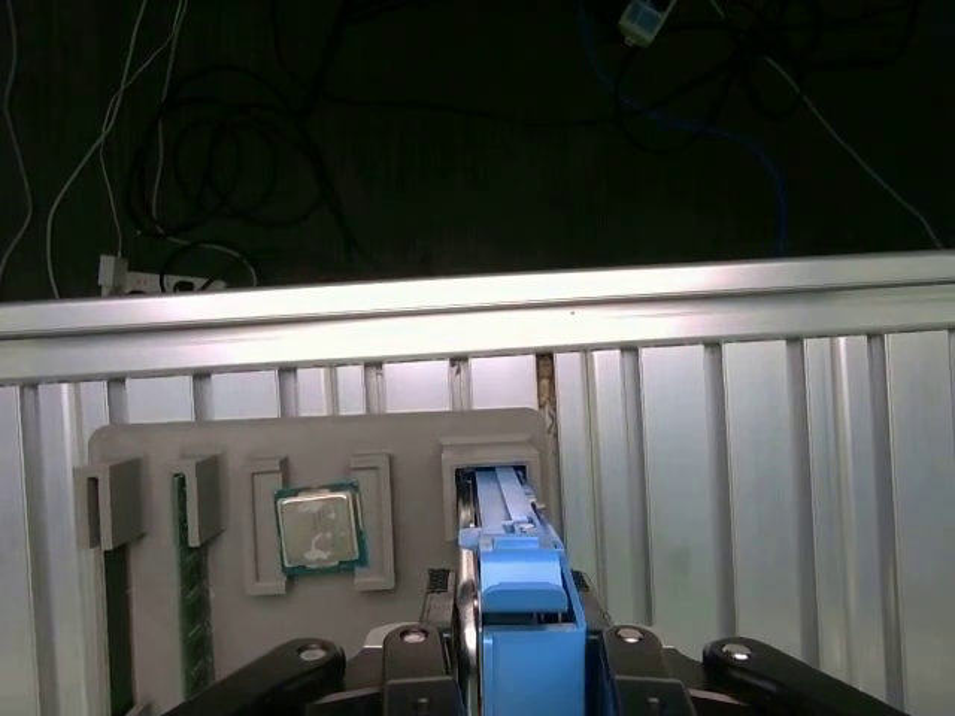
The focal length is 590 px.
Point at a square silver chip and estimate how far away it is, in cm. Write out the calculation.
Pixel: (318, 531)
Opposite edges: (315, 488), (325, 571)
Size in pixels = √((325 − 315)² + (571 − 488)²) = 84 px
True size ≈ 3.7 cm
Distance from the camera = focal length × true size / size in pixels = 590 × 3.7 / 84 = 26.0 cm
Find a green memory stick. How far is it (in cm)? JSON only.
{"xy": [184, 582], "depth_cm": 24.3}
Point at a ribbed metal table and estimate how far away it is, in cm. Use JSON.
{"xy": [746, 478], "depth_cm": 27.9}
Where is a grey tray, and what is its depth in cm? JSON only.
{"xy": [402, 433], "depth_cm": 26.7}
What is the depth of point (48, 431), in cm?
27.1
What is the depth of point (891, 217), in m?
1.132
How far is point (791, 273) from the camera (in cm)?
27.8
